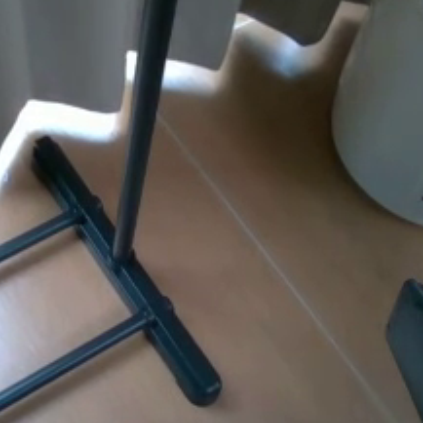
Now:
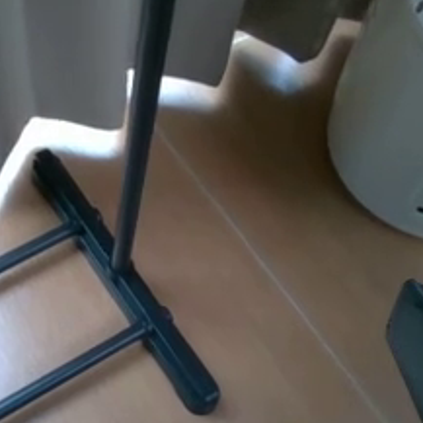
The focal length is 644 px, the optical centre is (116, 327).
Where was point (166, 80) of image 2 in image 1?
[168, 65]
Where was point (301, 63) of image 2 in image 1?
[304, 47]
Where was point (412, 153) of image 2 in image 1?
[418, 140]
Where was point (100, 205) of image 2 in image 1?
[100, 193]
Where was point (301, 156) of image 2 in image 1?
[304, 143]
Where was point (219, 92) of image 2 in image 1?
[220, 76]
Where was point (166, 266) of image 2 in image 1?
[167, 255]
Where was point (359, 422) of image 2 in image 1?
[362, 413]
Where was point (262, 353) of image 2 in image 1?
[264, 344]
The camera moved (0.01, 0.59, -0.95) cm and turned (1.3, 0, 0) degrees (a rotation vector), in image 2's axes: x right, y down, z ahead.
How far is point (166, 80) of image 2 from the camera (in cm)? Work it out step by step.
Match in image 1: (168, 65)
Lens distortion: small
Without the rotation = (168, 65) rotated by (-1.3, 0, 0) degrees = (168, 82)
Parallax in x = 168 − 166 = 2 px, too small to triangulate
Estimated depth ≈ 94.8 cm
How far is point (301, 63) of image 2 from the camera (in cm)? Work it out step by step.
Match in image 1: (304, 47)
Lens distortion: small
Without the rotation = (304, 47) rotated by (-1.3, 0, 0) degrees = (302, 64)
Parallax in x = 302 − 301 = 1 px, too small to triangulate
Estimated depth ≈ 96.3 cm
